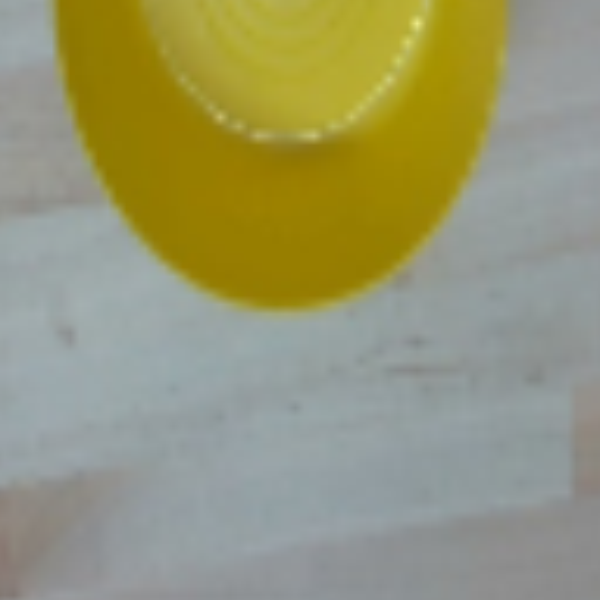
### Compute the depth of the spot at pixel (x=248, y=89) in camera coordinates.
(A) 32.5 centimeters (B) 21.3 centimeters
(A)

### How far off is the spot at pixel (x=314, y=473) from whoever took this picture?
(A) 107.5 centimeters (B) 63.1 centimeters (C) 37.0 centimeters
(C)

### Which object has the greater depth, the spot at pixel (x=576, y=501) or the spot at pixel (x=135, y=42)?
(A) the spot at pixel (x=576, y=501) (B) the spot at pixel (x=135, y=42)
(A)

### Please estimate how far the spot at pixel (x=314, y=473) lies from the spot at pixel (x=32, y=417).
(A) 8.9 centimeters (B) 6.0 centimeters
(A)

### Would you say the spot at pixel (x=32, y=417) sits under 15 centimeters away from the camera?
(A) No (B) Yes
(A)

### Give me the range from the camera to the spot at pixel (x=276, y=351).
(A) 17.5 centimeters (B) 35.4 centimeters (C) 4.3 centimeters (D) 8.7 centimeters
(B)

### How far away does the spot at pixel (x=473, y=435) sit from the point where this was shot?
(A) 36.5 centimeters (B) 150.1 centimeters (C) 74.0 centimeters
(A)

